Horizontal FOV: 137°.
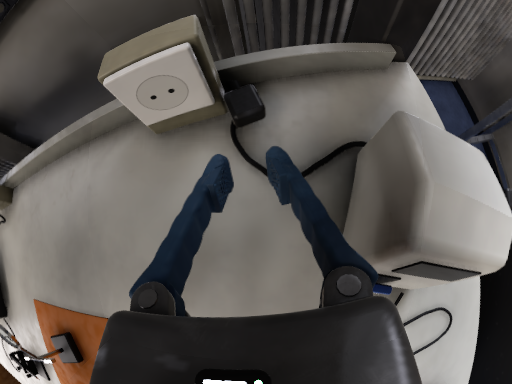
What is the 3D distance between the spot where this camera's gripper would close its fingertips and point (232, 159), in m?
0.07

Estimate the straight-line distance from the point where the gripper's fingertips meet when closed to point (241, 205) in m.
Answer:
0.06

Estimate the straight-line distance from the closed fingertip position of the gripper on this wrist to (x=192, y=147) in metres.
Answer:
0.10

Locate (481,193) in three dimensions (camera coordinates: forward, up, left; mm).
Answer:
(80, -1, -140)

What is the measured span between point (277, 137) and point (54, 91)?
1127 mm

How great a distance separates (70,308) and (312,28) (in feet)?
3.03

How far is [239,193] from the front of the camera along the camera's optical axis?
0.752 feet

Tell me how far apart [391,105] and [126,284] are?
41.9 centimetres

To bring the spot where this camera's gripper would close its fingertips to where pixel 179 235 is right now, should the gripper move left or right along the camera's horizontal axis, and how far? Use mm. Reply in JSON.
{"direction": "left", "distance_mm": 34}

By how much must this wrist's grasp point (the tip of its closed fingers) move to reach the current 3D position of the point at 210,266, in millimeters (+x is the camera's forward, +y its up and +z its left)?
(40, -99, 43)

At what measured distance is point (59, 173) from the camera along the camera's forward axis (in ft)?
0.87

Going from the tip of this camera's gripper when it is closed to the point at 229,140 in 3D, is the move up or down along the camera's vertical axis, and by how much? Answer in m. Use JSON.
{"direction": "up", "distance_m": 0.040}

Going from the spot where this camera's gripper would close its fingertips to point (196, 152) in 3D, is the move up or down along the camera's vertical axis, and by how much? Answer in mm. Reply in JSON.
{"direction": "up", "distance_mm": 27}

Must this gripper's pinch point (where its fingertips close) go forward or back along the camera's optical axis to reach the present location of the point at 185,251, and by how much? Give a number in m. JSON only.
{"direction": "back", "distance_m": 0.071}

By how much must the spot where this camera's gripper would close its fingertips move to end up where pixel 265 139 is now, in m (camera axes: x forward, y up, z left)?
(0.064, 0.040, -0.016)

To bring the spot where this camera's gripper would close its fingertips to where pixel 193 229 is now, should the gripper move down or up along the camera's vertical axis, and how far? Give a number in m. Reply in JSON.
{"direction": "down", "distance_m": 0.040}

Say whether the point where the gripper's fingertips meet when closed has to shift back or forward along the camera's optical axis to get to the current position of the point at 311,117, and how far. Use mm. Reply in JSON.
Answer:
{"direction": "forward", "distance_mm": 65}

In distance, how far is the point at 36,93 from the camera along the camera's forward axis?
555 mm

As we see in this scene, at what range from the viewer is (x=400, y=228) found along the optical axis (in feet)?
0.32

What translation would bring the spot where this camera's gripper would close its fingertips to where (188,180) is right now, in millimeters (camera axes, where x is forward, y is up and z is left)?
(62, -6, 72)
